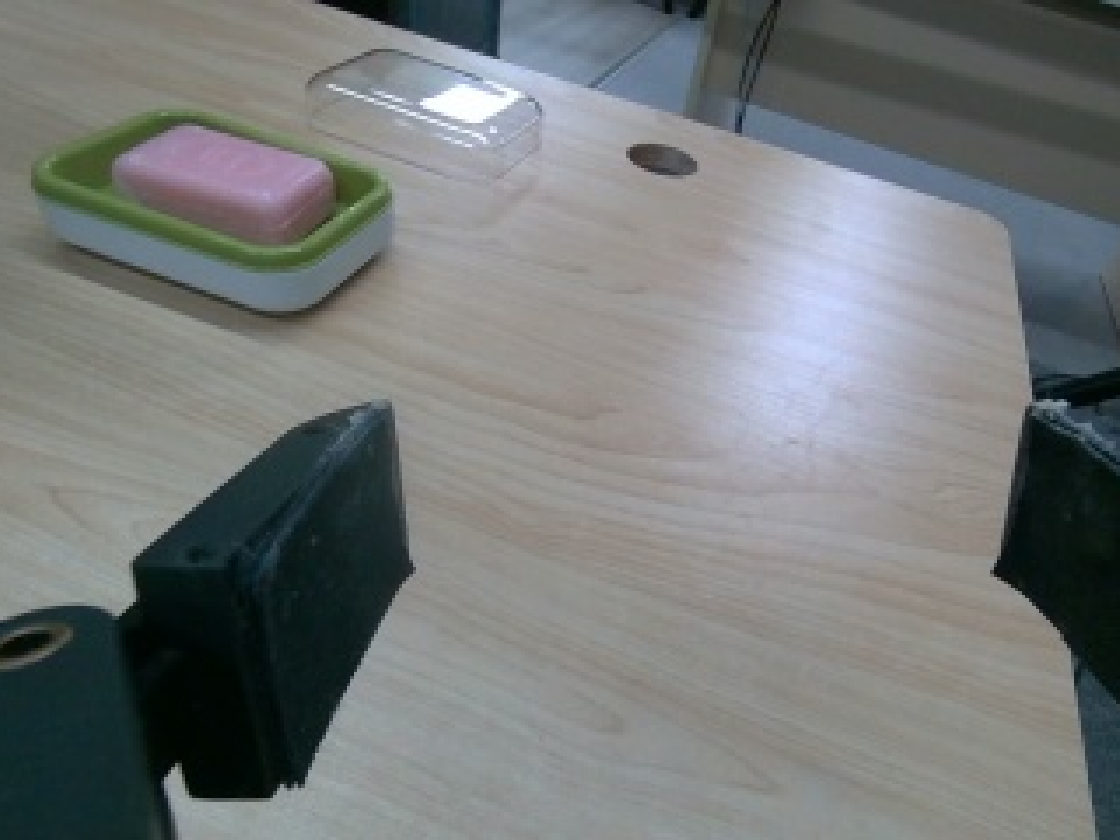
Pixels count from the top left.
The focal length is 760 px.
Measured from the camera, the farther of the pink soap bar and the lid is the lid.
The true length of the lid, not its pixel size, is 13.3 centimeters.
